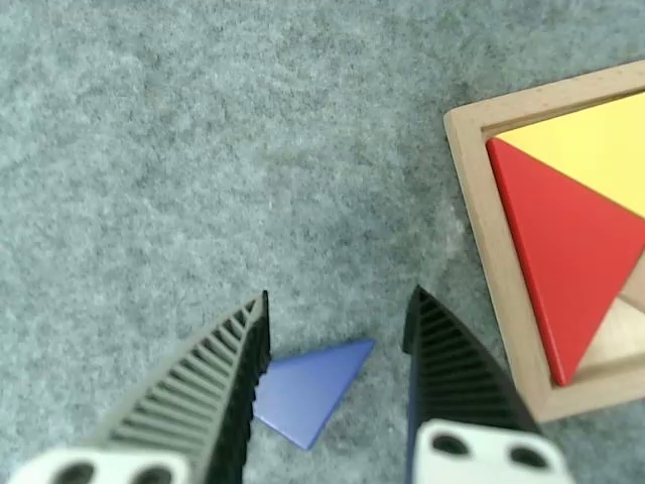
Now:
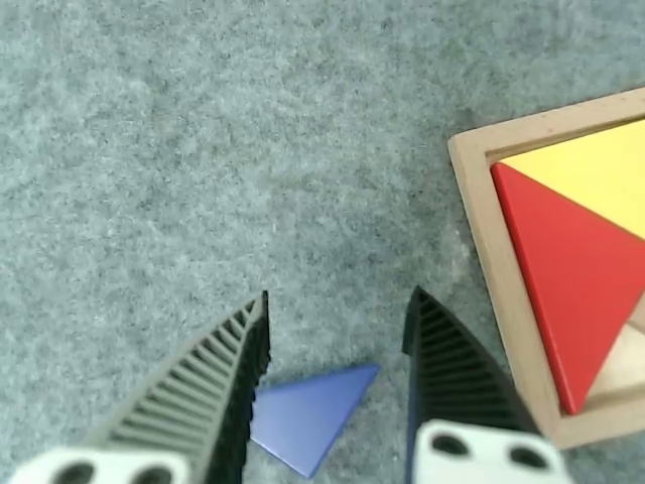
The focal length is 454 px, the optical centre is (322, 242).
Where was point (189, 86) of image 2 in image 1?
[182, 60]
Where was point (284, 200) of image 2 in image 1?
[280, 177]
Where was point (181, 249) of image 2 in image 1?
[178, 227]
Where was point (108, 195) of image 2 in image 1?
[103, 173]
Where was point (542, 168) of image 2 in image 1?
[538, 144]
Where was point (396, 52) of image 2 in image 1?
[392, 25]
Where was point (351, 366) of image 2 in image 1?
[347, 341]
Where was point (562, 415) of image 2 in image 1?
[553, 387]
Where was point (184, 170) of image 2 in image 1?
[179, 147]
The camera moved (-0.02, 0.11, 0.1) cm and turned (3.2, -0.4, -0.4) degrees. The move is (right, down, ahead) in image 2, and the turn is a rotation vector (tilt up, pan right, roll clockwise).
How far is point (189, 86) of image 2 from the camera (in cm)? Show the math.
Match in image 1: (182, 60)
Lens distortion: small
Corrected for the turn = (182, 60) rotated by (-3.2, 0.4, 0.4) degrees = (189, 88)
Parallax in y = 88 − 86 = 2 px, too small to triangulate
Depth by eye ≈ 19.3 cm
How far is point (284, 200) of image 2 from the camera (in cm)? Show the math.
Match in image 1: (280, 177)
Lens distortion: small
Corrected for the turn = (280, 177) rotated by (-3.2, 0.4, 0.4) degrees = (284, 202)
Parallax in y = 202 − 200 = 2 px, too small to triangulate
Depth by eye ≈ 18.6 cm
